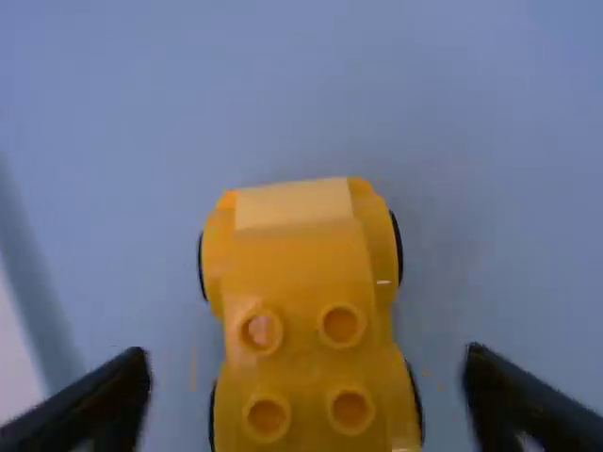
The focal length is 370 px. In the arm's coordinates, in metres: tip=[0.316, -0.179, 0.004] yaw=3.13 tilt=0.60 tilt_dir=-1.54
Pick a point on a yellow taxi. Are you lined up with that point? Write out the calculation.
Yellow taxi: at (296, 274)
Spot straight below the gripper: (305, 365)
Gap right in the image ≈ -0.001 m
Gap up in the image ≈ 0.023 m
Image right, in the arm's axes = (cos(yaw), sin(yaw)) = (cos(3.13), sin(3.13)) = (-1.000, 0.012)
Image up, in the arm's axes = (-sin(yaw), cos(yaw)) = (-0.012, -1.000)
Move = gap right · image right + gap up · image up = -0.001 · (-1.000, 0.012) + 0.023 · (-0.012, -1.000) = (0.001, -0.023) m
Target = tip + move = (0.316, -0.179) + (0.001, -0.023) = (0.317, -0.202) m
Distance to move = √(0.001² + (-0.023)²) = 0.023 m
Lined up (within 0.02 m)? 0.023 ≥ 0.02, so no
